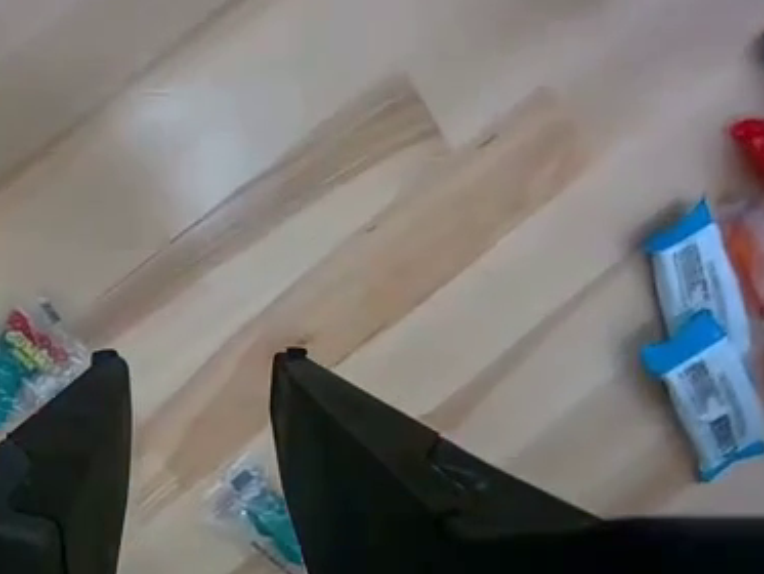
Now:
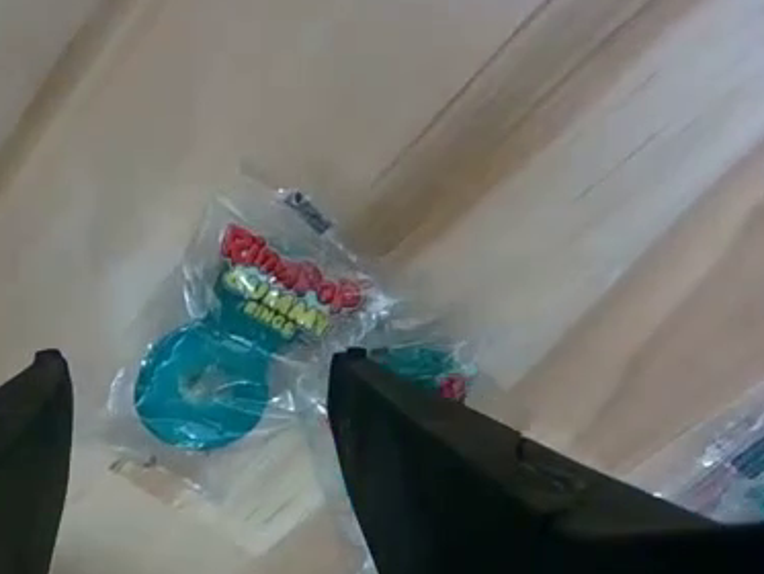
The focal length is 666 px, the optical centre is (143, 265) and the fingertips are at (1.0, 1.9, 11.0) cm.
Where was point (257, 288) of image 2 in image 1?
[20, 342]
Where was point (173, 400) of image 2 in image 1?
out of view
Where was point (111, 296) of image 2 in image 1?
out of view
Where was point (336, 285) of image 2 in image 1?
[57, 349]
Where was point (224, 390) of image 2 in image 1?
out of view
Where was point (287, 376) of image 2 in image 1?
[26, 391]
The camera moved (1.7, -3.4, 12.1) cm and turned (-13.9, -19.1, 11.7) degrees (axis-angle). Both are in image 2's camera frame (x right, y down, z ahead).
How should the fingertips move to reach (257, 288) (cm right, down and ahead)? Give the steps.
In image 1: (20, 342)
Lens distortion: small
Corrected for the turn = (20, 342) rotated by (13.9, 19.1, -11.7) degrees = (245, 180)
Disparity in y = 180 − 288 = -108 px
Pixels from centre = 180 − 265 = -85 px
Depth = (focal length × move down − pixels from centre × move ahead) ÷ disparity = (666 × (-3.4) − (-85) × 12.1) ÷ (-108) = (-2264.4 − (-1028.5)) ÷ (-108) = -1235.9 ÷ (-108) = 11.4 cm
Right of the camera = (x − centre x) × depth ÷ focal length = (257 − 143) × 11.4 ÷ 666 = 2.0 cm
Down from the camera = (y − centre y) × depth ÷ focal length = (288 − 265) × 11.4 ÷ 666 = 0.4 cm
Offset = (right, down, depth) − fingertips = (2.0, 0.4, 11.4) − (1.0, 1.9, 11.0) = (1.0, -1.5, 0.4) cm
Is that point where the fingertips would close? maybe
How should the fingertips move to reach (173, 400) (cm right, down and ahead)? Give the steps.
In image 1: out of view, so can't triangulate
Estimated depth ≈ 12.7 cm
Right of the camera = (x − centre x) × depth ÷ focal length = (173 − 143) × 12.7 ÷ 666 = 0.6 cm
Down from the camera = (y − centre y) × depth ÷ focal length = (400 − 265) × 12.7 ÷ 666 = 2.6 cm
Offset = (right, down, depth) − fingertips = (0.6, 2.6, 12.7) − (1.0, 1.9, 11.0) = (-0.4, 0.7, 1.7) cm
Is that point where the fingertips would close? maybe
